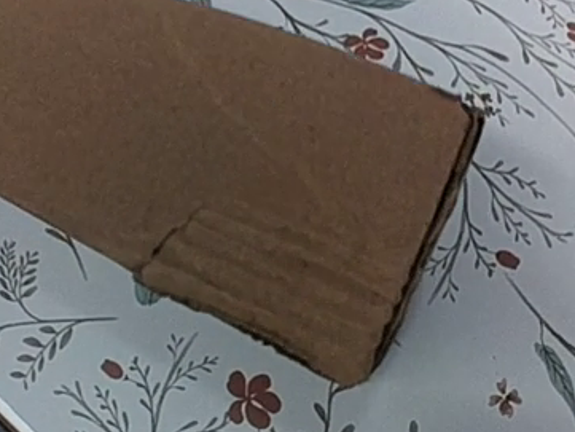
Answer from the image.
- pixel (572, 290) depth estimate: 16.2 centimeters
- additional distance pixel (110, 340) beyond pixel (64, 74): 8.0 centimeters
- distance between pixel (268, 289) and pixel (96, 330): 11.9 centimeters
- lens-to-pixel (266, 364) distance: 16.7 centimeters
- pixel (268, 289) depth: 8.0 centimeters
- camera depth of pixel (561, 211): 17.0 centimeters
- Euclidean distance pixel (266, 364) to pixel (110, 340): 5.5 centimeters
